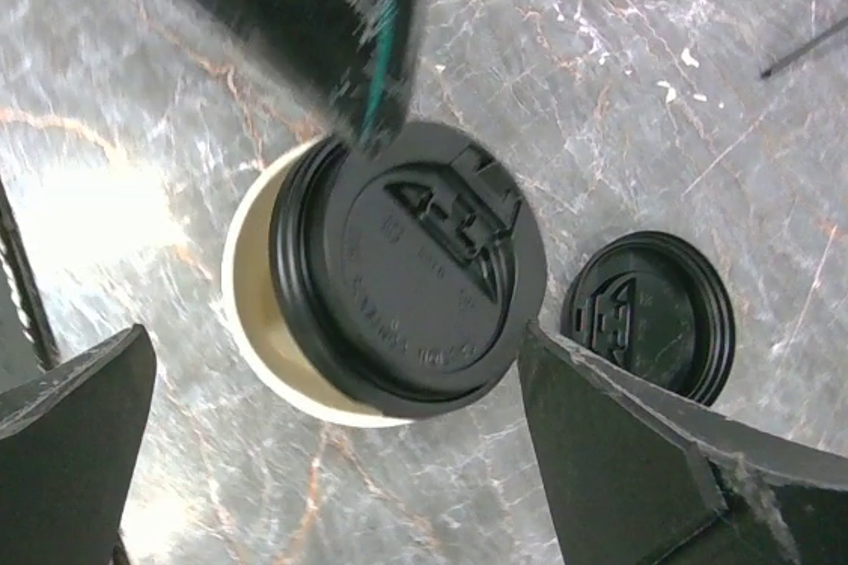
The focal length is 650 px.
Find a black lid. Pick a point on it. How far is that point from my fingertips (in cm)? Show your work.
Where the fingertips would meet: pixel (334, 340), depth ≈ 15.0 cm
Black lid: pixel (648, 314), depth ≈ 32.0 cm
Forward = object depth − fingertip depth = 32.0 − 15.0 = 17.0 cm
Right of the fingertips ≈ 15.3 cm
Down from the fingertips ≈ 0.6 cm
Total distance = √(forward² + right² + down²) = √(17.0² + 15.3² + 0.6²) = 22.9 cm
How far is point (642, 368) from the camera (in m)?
0.315
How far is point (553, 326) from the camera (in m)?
0.317
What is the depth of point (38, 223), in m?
0.285
